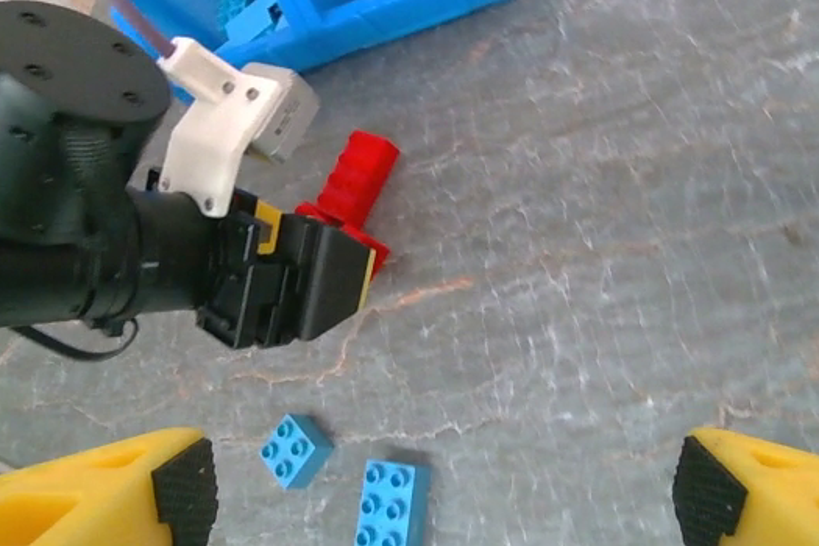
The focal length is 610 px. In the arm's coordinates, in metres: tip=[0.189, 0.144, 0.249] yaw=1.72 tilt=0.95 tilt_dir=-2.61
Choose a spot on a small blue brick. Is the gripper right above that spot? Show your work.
Small blue brick: at (295, 453)
Where the gripper would land: (677, 470)
Error right in the image ≈ -0.213 m
Error up in the image ≈ 0.013 m
Image right, in the arm's axes = (cos(yaw), sin(yaw)) = (cos(1.72), sin(1.72)) = (-0.149, 0.989)
Image up, in the arm's axes = (-sin(yaw), cos(yaw)) = (-0.989, -0.149)
Move = error right * image right + error up * image up = -0.213 * (-0.149, 0.989) + 0.013 * (-0.989, -0.149) = (0.019, -0.213) m
Target = tip + move = (0.189, 0.144) + (0.019, -0.213) = (0.208, -0.069) m
Length of the move = sqrt(0.019^2 + (-0.213)^2) = 0.214 m
Lined up (within 0.02 m)? 0.214 >= 0.02, so no
